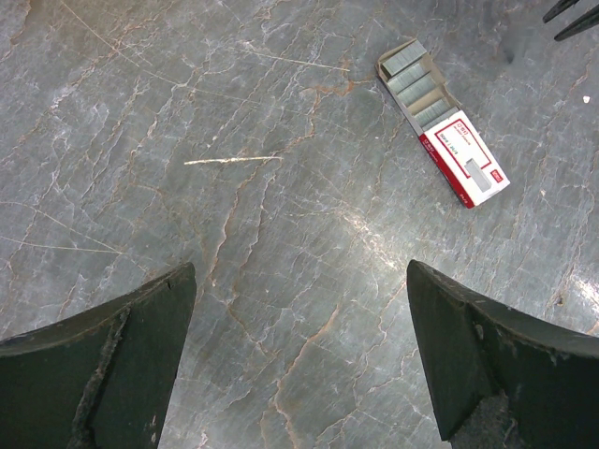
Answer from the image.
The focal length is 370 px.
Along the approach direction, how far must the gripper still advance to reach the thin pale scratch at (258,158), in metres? 0.129 m
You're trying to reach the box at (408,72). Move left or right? right
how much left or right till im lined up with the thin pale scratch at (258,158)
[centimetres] 3.1 cm to the left
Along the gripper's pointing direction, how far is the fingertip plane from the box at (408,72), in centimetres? 19.9 cm
